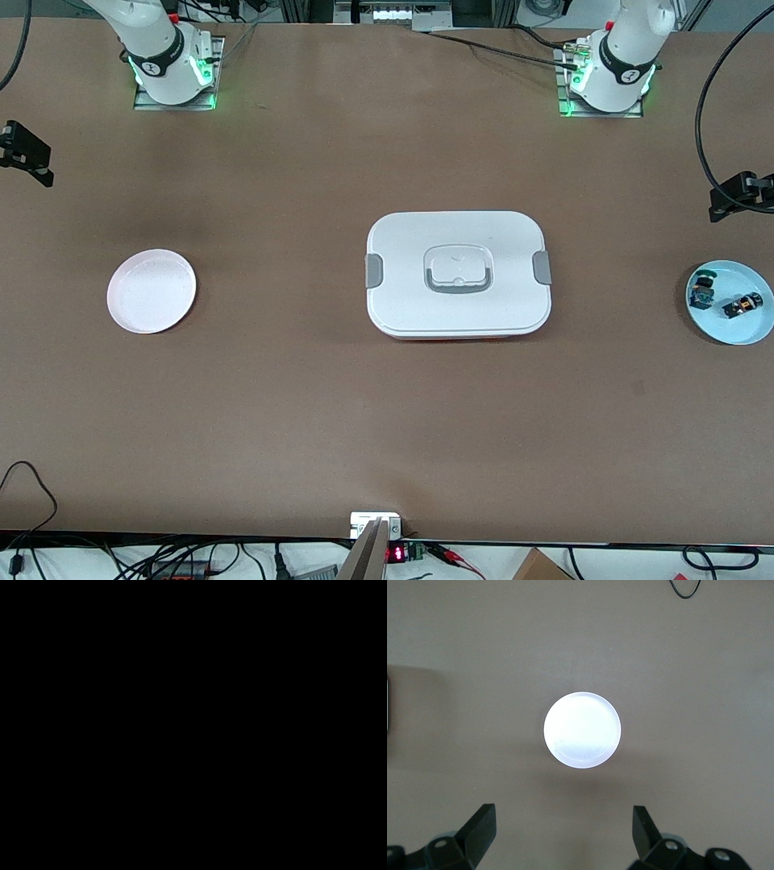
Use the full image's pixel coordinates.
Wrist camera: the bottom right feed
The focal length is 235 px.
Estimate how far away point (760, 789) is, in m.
0.59
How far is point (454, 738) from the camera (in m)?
0.58
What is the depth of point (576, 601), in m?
0.55
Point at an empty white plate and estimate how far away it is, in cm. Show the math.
Location: (581, 730)
Edge pixels: (543, 730), (621, 730)
Size in the image = 621 - 543 = 78 px
True size ≈ 18.6 cm
Depth = focal length · true size / size in the image = 235 · 18.6 / 78 = 56.0 cm
